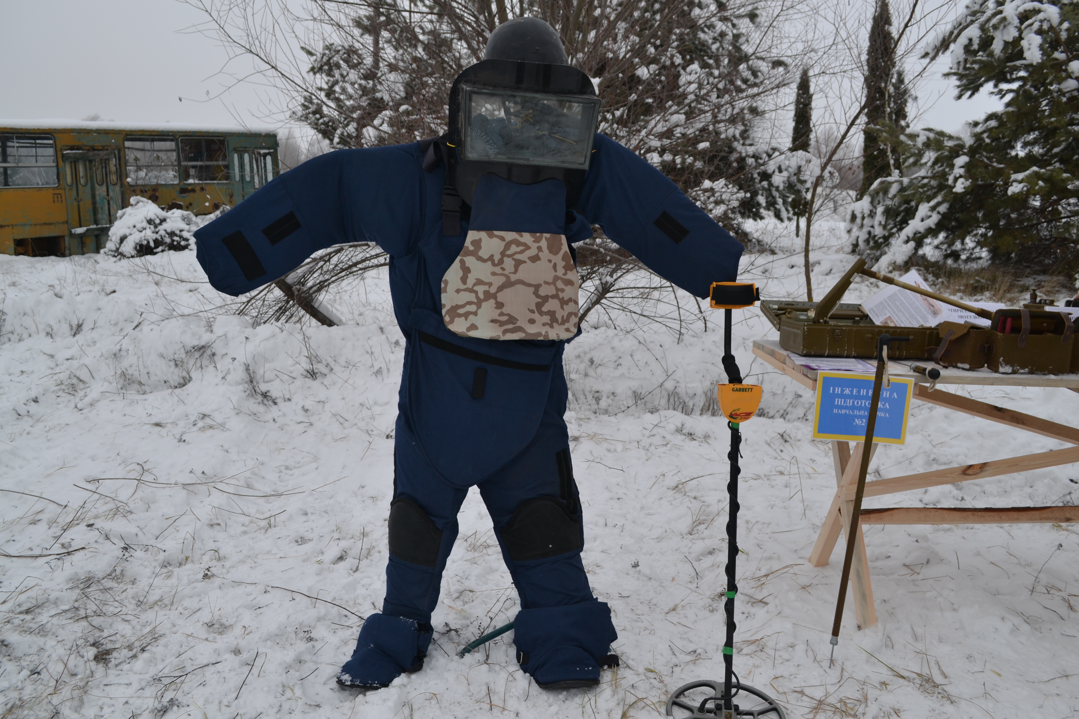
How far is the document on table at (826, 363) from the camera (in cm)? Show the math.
Endpoints: (793, 361), (874, 367)
Physical size ≈ 26.5 cm
Size in the image = √((874 − 793)² + (367 − 361)²) = 81 px
Focal length ≈ 660 px
Depth = focal length × physical size ÷ size in the image = 660 × 26.5 ÷ 81 = 215.9 cm
